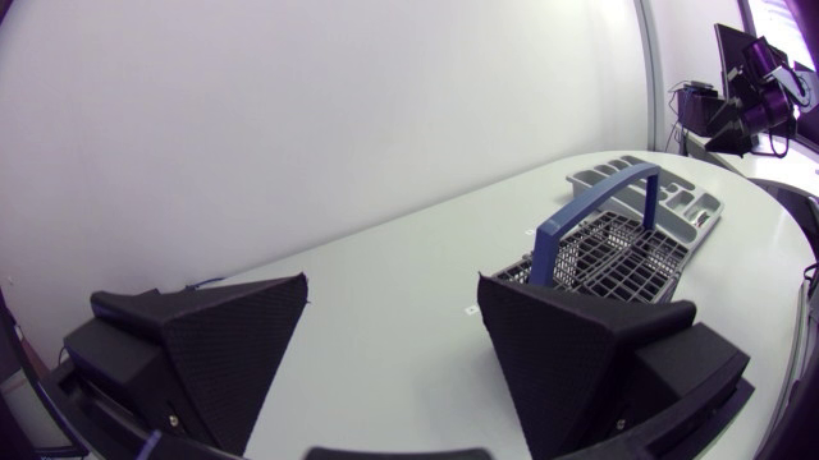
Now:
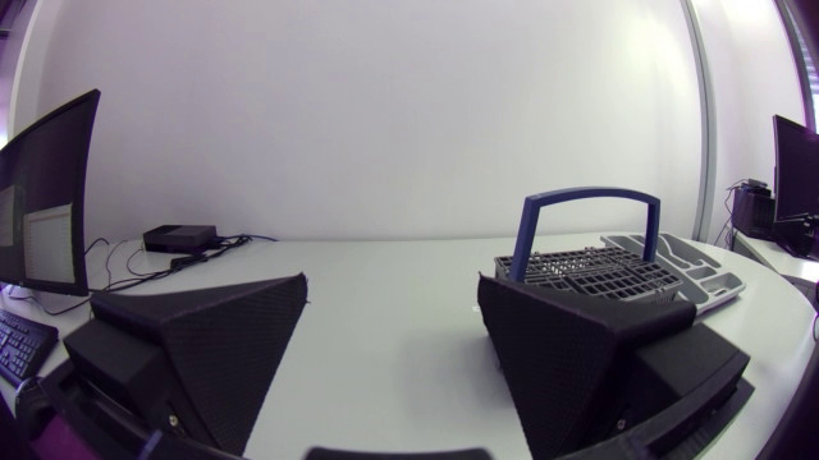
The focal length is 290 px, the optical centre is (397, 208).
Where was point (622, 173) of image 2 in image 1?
[567, 98]
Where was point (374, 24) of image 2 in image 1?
out of view
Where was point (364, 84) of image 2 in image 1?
[262, 73]
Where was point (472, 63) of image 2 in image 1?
[384, 14]
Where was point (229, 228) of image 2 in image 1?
[172, 281]
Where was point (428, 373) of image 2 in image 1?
[457, 416]
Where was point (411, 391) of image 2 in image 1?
[450, 444]
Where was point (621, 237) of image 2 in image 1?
[587, 171]
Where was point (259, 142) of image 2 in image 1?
[165, 179]
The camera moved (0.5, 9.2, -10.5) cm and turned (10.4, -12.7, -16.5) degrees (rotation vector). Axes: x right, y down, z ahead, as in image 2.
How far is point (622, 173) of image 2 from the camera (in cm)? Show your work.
In image 1: (567, 98)
Lens distortion: too large to triangulate
Estimated depth ~ 80.0 cm
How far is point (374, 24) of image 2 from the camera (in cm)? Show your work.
In image 1: out of view, so can't triangulate
Estimated depth ~ 69.4 cm
